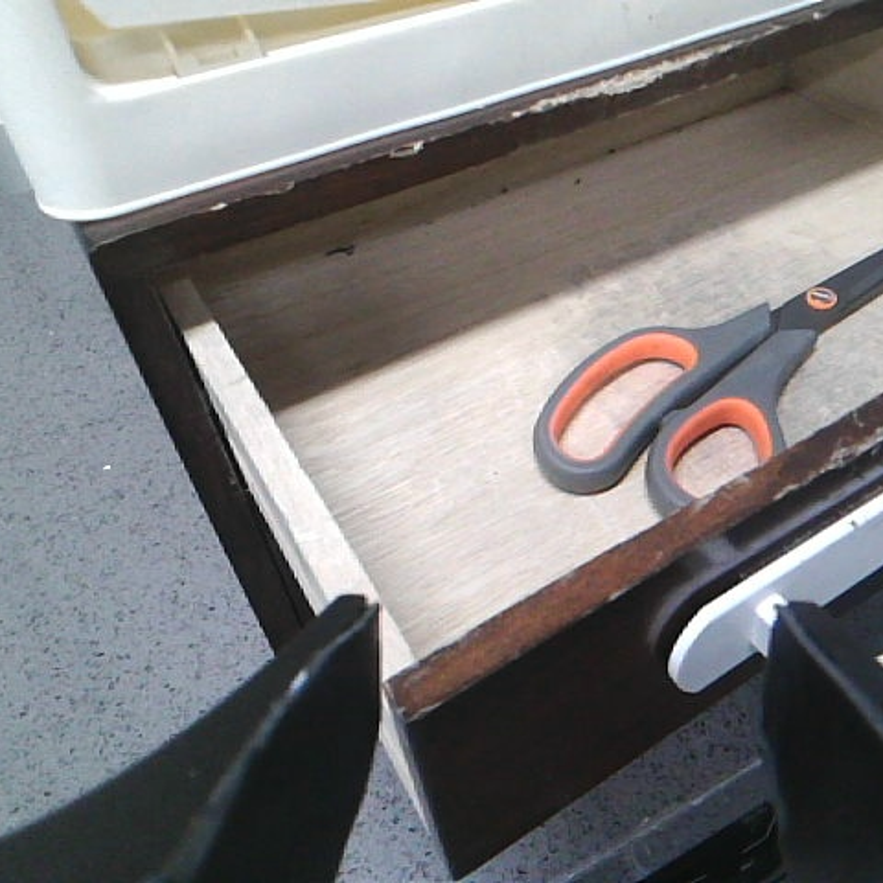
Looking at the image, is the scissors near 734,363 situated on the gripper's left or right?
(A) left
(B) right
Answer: (B) right
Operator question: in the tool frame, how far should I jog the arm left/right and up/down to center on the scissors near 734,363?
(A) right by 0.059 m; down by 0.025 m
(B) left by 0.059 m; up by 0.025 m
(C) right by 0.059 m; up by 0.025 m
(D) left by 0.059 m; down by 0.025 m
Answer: (A) right by 0.059 m; down by 0.025 m
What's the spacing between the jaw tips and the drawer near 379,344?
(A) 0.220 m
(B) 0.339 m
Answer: (A) 0.220 m
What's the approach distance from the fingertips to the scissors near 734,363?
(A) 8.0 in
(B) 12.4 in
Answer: (A) 8.0 in
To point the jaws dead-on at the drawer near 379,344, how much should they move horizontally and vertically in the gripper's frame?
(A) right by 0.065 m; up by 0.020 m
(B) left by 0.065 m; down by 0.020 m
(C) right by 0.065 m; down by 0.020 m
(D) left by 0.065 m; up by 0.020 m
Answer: (B) left by 0.065 m; down by 0.020 m
